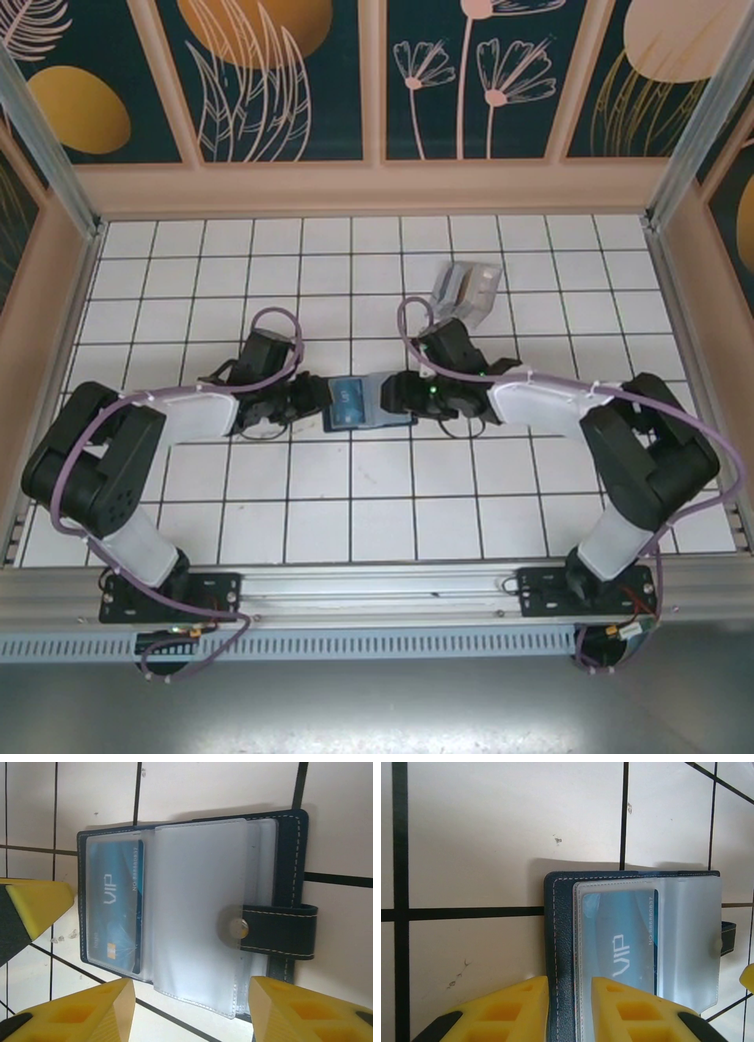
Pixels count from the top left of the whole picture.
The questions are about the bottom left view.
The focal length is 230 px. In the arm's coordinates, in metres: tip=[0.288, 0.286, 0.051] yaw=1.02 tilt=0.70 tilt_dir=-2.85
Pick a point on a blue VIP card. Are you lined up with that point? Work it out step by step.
Blue VIP card: pixel (114, 902)
Spot straight below the gripper: (218, 972)
Error right in the picture ≈ -0.077 m
Error up in the picture ≈ 0.036 m
Picture right, in the arm's axes = (cos(yaw), sin(yaw)) = (cos(1.02), sin(1.02)) = (0.523, 0.852)
Picture up, in the arm's axes = (-sin(yaw), cos(yaw)) = (-0.852, 0.523)
Move = error right × picture right + error up × picture up = -0.077 × (0.523, 0.852) + 0.036 × (-0.852, 0.523) = (-0.071, -0.047) m
Goal = tip + move = (0.288, 0.286) + (-0.071, -0.047) = (0.217, 0.239) m
Distance to move = √((-0.071)² + (-0.047)²) = 0.085 m
Lined up (within 0.02 m)? 0.085 ≥ 0.02, so no
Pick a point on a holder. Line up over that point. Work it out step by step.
Holder: pixel (288, 849)
Spot straight below the gripper: (218, 972)
Error right in the picture ≈ 0.033 m
Error up in the picture ≈ 0.058 m
Picture right, in the arm's axes = (cos(yaw), sin(yaw)) = (cos(1.02), sin(1.02)) = (0.523, 0.852)
Picture up, in the arm's axes = (-sin(yaw), cos(yaw)) = (-0.852, 0.523)
Move = error right × picture right + error up × picture up = 0.033 × (0.523, 0.852) + 0.058 × (-0.852, 0.523) = (-0.032, 0.058) m
Goal = tip + move = (0.288, 0.286) + (-0.032, 0.058) = (0.256, 0.344) m
Distance to move = √((-0.032)² + 0.058²) = 0.066 m
Lined up before the move (within 0.02 m)? 0.066 ≥ 0.02, so no
